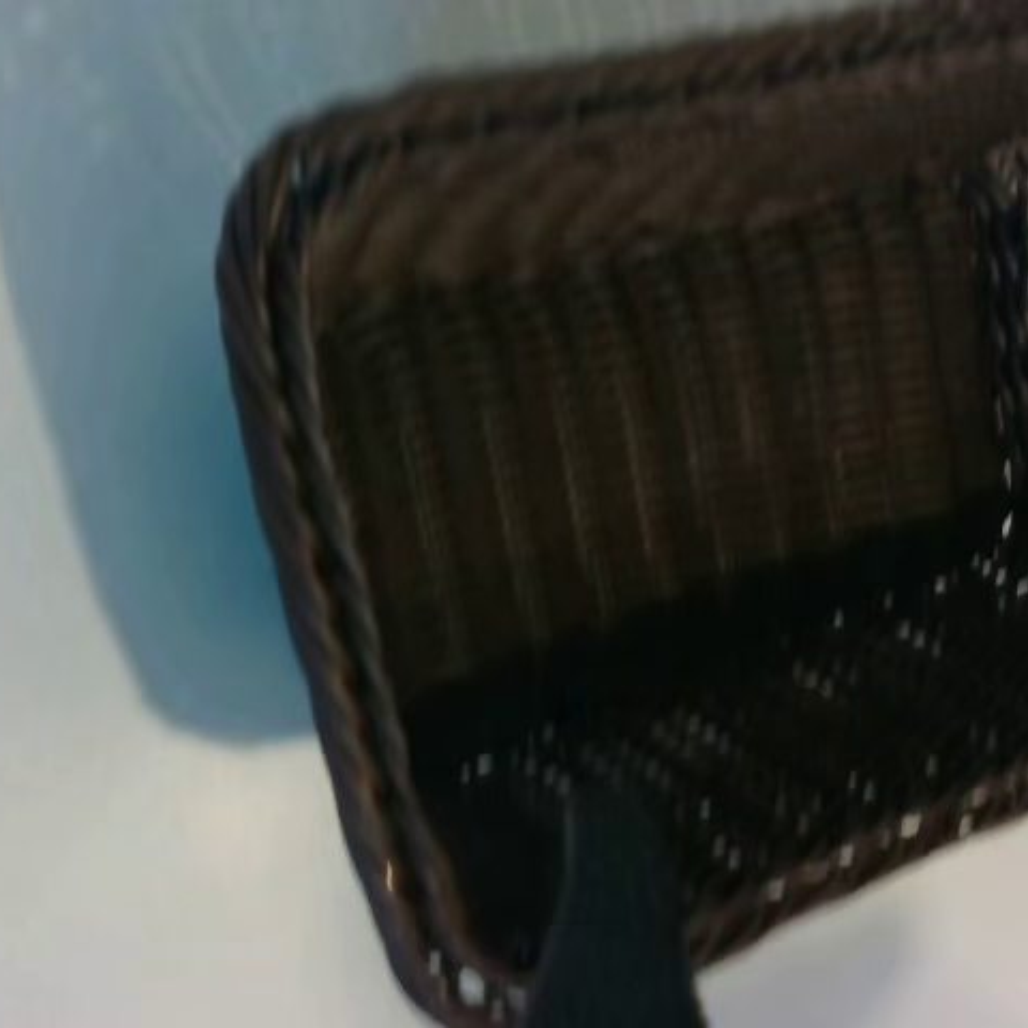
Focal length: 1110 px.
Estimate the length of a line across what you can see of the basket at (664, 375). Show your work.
Physical size: about 20.8 cm
Edge pixels: (643, 54), (782, 921)
Size in pixels = sqrt((782 - 643)^2 + (921 - 54)^2) = 878 px
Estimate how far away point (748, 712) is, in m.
0.334
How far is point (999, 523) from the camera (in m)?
0.397
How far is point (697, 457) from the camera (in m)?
0.350
